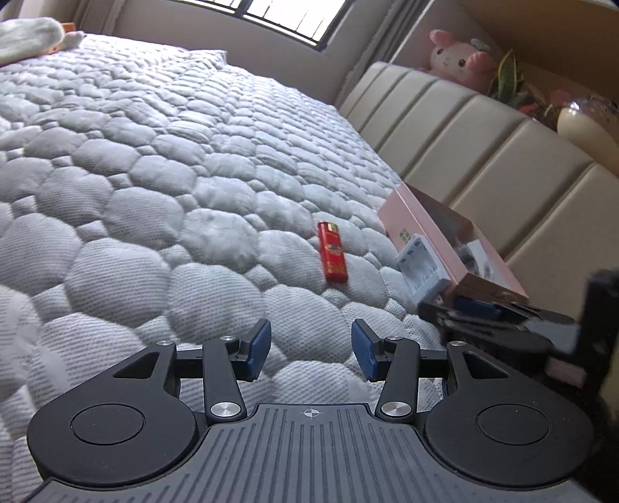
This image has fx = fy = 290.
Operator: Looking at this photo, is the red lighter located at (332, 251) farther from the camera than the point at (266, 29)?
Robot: No.
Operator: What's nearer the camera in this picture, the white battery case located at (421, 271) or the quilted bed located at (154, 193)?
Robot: Of the quilted bed located at (154, 193) and the white battery case located at (421, 271), the one nearer the lens is the quilted bed.
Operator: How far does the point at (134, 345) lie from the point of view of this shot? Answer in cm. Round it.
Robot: The point at (134, 345) sits 13 cm from the camera.
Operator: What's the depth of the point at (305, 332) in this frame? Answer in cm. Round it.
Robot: Looking through the camera, the point at (305, 332) is about 20 cm away.
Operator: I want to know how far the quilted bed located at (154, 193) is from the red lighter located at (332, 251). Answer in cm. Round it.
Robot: Measured in 3D, the distance from the quilted bed located at (154, 193) to the red lighter located at (332, 251) is 18 cm.
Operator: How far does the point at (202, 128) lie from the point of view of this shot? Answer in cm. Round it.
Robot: Seen from the camera, the point at (202, 128) lies at a depth of 39 cm.
